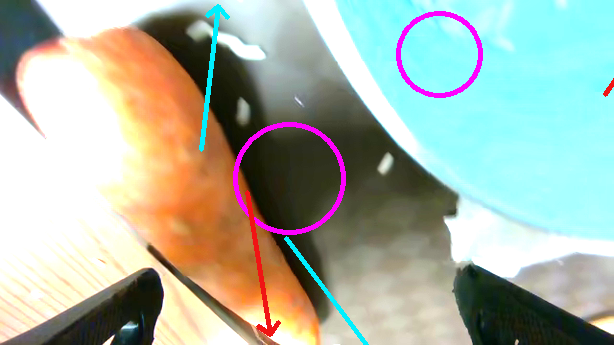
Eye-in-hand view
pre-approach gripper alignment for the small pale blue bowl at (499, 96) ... right by 40 mm, up by 58 mm
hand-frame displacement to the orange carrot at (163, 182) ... left by 28 mm, up by 44 mm, back by 17 mm
